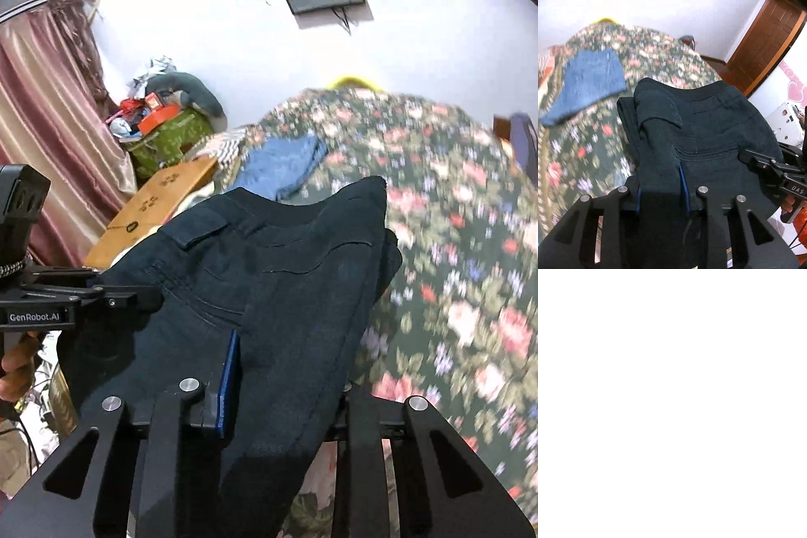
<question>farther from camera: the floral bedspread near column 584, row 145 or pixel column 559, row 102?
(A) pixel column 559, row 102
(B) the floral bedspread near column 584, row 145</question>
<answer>A</answer>
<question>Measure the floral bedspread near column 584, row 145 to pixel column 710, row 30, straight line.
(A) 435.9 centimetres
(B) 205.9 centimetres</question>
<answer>B</answer>
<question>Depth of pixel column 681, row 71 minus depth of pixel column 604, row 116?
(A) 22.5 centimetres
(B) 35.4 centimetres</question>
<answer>A</answer>
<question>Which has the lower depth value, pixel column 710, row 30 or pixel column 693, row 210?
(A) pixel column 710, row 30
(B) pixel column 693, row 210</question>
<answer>B</answer>
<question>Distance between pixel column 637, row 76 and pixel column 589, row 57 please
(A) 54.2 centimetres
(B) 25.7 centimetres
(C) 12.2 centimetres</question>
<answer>B</answer>
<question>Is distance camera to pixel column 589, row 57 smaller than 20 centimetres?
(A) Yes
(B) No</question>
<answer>B</answer>
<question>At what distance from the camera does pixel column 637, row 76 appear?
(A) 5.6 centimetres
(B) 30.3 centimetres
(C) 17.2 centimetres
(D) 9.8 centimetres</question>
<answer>B</answer>
